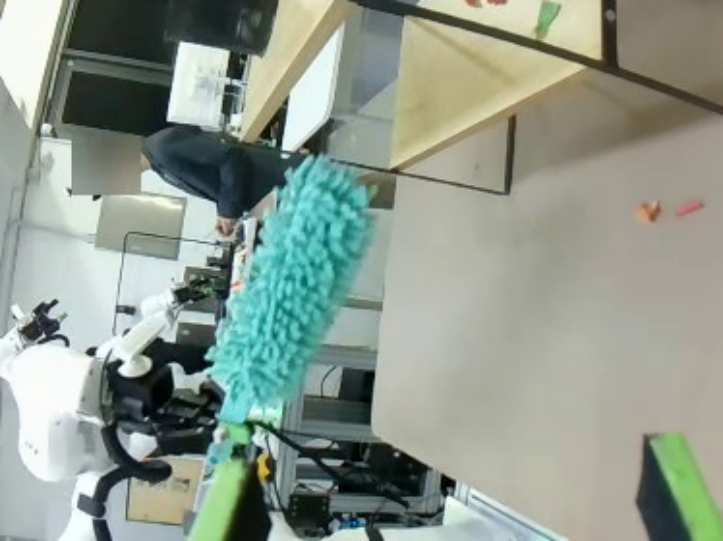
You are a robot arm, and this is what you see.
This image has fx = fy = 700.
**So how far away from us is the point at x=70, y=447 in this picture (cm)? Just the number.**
76.0

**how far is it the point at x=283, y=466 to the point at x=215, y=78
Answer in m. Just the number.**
3.916

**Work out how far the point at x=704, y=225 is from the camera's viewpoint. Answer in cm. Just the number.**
52.6

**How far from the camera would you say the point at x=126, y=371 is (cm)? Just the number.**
74.2

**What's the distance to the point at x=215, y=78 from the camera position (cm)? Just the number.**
538.2

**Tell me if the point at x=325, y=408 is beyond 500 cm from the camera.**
No.

